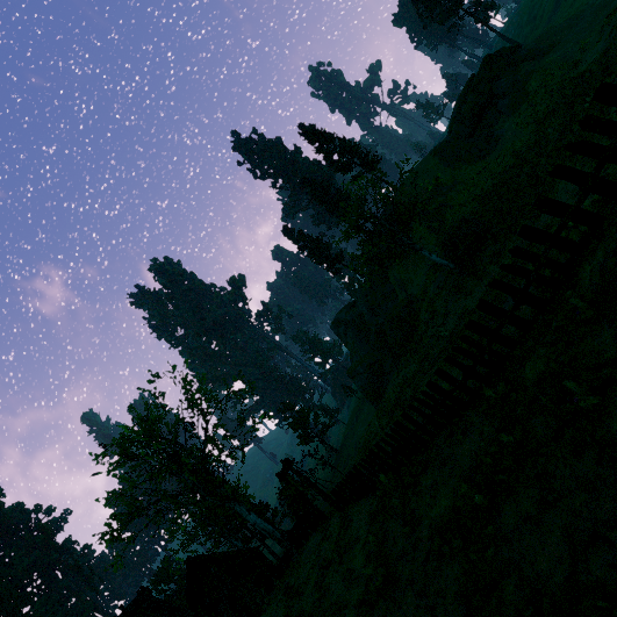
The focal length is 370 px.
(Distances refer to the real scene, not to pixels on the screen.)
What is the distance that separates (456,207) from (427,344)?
1679 cm

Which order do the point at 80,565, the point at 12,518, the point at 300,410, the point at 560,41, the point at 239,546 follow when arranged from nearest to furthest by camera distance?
the point at 560,41 → the point at 239,546 → the point at 300,410 → the point at 80,565 → the point at 12,518

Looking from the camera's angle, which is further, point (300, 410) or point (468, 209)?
point (300, 410)

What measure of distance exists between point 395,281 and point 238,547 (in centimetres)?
3770

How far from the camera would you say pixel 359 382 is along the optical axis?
41858 mm

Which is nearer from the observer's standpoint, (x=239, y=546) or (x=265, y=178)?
(x=239, y=546)

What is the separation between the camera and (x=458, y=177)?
36.8 m

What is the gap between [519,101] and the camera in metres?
31.6

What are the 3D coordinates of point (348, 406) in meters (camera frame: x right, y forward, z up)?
(8.23, 73.76, -19.51)

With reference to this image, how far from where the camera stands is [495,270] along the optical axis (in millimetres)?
19439

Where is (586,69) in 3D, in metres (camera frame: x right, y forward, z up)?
(18.52, 23.85, 15.89)

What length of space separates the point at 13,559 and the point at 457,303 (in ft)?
302

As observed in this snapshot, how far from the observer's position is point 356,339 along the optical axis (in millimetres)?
53201

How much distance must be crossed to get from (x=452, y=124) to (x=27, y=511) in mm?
101903

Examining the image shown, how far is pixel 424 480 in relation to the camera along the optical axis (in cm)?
1042

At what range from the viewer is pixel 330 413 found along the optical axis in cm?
6672

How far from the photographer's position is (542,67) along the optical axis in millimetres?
30078

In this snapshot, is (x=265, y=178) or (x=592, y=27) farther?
(x=265, y=178)

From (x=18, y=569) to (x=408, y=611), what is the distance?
301ft

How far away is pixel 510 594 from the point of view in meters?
6.26

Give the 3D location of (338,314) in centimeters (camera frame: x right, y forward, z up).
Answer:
(525, 6092, -96)

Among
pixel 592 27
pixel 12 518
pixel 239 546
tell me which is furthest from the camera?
pixel 12 518

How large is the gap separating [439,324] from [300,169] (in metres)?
55.9
